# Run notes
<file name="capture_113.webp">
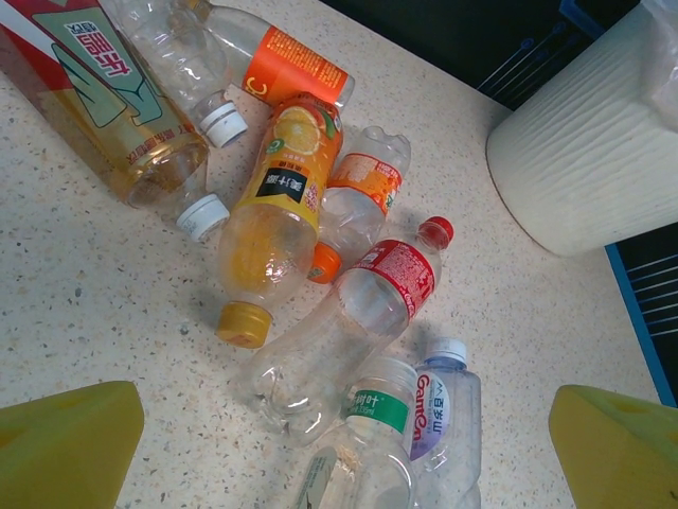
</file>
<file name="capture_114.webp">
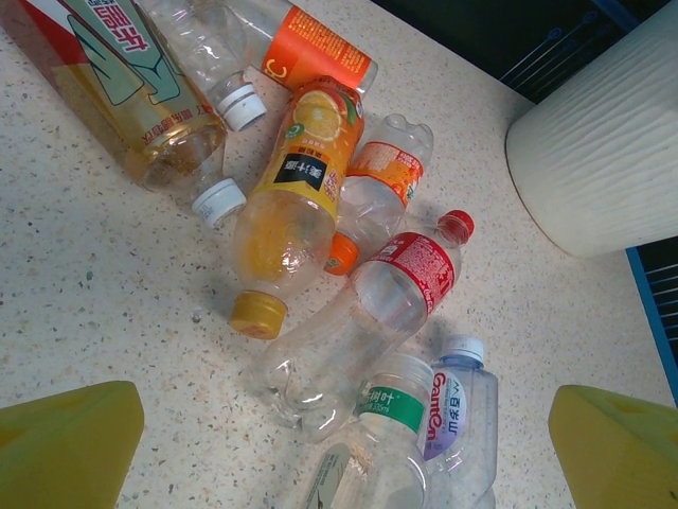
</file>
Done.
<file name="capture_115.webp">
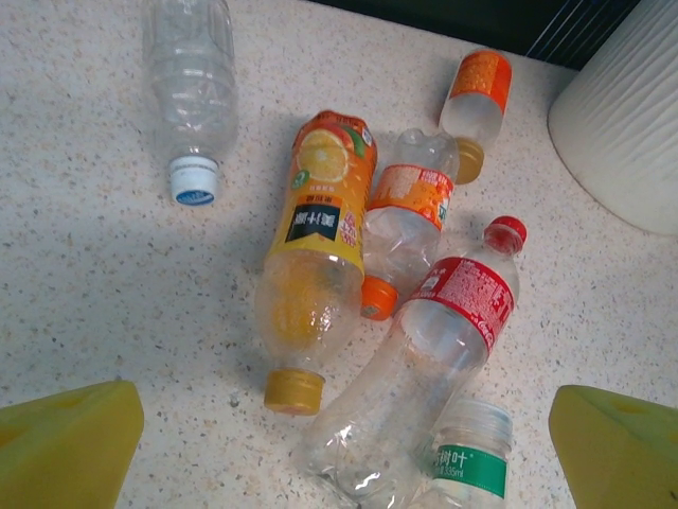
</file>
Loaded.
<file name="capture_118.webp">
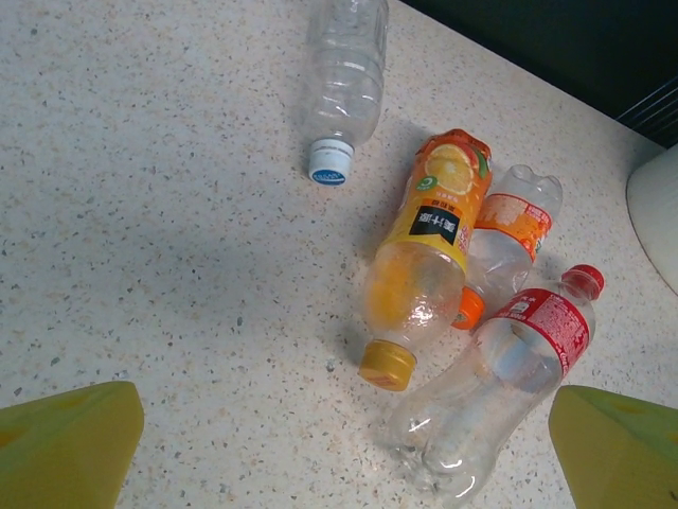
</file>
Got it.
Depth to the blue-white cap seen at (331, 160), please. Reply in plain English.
Estimated at 28.7 cm.
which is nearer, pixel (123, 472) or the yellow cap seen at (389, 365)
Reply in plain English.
Pixel (123, 472).
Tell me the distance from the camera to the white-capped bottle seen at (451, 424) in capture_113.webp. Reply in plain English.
The camera is 28.4 cm from the white-capped bottle seen at (451, 424) in capture_113.webp.
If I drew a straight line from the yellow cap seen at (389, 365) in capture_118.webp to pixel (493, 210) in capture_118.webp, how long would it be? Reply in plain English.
I'd say 16.4 cm.
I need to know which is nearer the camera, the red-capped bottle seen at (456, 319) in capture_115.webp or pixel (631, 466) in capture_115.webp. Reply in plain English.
Pixel (631, 466) in capture_115.webp sits closer.
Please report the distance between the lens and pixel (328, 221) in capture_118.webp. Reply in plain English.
Depth: 30.6 cm.
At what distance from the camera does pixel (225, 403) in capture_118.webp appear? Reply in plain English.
22.9 cm from the camera.
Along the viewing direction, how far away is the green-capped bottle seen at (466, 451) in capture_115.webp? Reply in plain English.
Approximately 22.4 cm.
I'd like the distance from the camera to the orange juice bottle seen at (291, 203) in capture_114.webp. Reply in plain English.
Depth: 25.2 cm.
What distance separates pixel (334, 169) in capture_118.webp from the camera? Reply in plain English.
Approximately 28.7 cm.
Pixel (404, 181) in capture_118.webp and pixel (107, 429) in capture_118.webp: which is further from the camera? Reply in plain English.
Pixel (404, 181) in capture_118.webp sits farther back.
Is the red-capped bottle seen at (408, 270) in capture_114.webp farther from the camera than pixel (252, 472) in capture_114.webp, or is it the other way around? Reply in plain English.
The red-capped bottle seen at (408, 270) in capture_114.webp.
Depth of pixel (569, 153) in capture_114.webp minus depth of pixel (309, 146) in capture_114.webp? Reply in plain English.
Pixel (569, 153) in capture_114.webp is farther by 17.5 cm.
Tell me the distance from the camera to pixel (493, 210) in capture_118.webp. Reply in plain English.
Pixel (493, 210) in capture_118.webp sits about 32.5 cm away.
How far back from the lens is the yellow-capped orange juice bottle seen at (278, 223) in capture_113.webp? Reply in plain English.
Roughly 26.0 cm from the viewpoint.
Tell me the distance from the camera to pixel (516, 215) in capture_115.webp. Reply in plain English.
Maybe 39.7 cm.
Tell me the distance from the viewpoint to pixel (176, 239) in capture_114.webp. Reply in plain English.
The depth is 26.6 cm.
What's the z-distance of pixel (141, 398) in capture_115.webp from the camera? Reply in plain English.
Looks like 22.4 cm.
